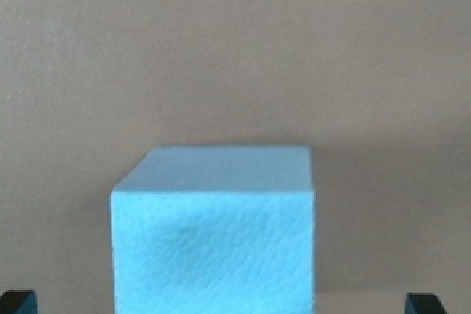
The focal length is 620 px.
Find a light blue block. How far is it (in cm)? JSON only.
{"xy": [213, 223], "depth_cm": 17.5}
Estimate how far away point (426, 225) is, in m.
0.236
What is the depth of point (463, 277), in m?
0.238
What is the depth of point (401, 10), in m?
0.227
